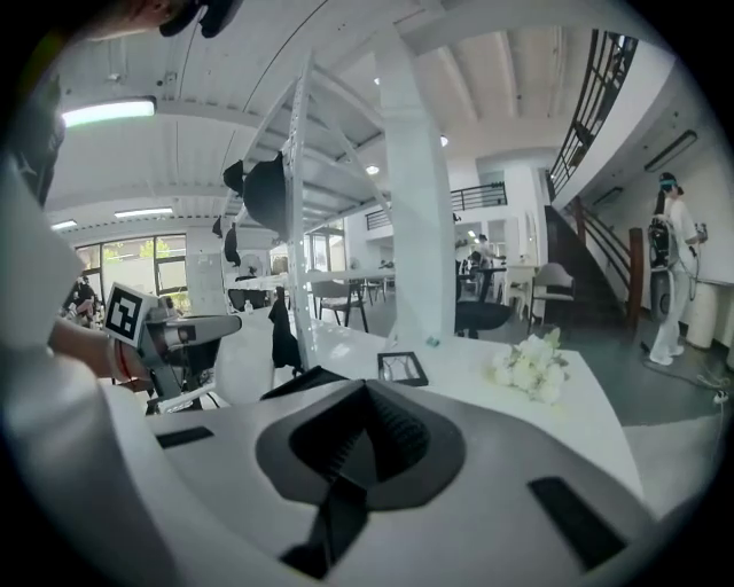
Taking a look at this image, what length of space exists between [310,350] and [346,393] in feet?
1.423

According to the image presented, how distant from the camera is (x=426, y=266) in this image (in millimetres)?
670

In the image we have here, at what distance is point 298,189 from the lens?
1.340ft

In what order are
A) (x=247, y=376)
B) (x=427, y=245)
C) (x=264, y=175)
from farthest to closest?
(x=427, y=245) > (x=247, y=376) > (x=264, y=175)

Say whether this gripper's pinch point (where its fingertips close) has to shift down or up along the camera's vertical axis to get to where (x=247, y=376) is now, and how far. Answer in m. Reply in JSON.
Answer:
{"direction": "down", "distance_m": 0.226}

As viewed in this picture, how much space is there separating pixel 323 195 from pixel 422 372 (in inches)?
35.30

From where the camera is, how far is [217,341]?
0.210 m

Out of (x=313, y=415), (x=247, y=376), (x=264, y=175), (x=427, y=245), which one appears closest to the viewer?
(x=313, y=415)

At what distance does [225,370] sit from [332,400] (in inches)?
29.91

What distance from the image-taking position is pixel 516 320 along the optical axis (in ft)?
6.723

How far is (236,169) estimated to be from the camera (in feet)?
2.496

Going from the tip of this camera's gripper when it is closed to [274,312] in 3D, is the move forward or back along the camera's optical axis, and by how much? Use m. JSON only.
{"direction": "forward", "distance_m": 0.354}

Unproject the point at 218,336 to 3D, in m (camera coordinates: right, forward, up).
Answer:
(-0.210, 0.191, -0.058)

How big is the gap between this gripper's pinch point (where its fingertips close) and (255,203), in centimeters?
50.0

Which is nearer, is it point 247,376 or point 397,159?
point 247,376

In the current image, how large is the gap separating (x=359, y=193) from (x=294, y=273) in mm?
633

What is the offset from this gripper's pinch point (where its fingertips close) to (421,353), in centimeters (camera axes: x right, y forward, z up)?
(17.2, 41.1, -13.4)

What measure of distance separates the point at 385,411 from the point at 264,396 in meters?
0.254

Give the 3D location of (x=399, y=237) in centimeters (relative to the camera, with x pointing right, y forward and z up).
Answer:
(13.1, 72.2, 24.8)

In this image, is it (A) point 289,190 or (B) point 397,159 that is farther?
(B) point 397,159

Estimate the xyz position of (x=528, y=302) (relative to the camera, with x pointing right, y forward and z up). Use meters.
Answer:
(2.009, 1.725, -0.094)

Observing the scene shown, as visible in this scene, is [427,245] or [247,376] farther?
[427,245]

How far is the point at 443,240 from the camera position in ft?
2.077

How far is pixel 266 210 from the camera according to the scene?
15.35 inches

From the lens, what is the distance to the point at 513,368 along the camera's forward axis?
0.293m

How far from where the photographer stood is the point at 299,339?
46.6 cm

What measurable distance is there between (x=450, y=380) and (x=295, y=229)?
1.803 feet
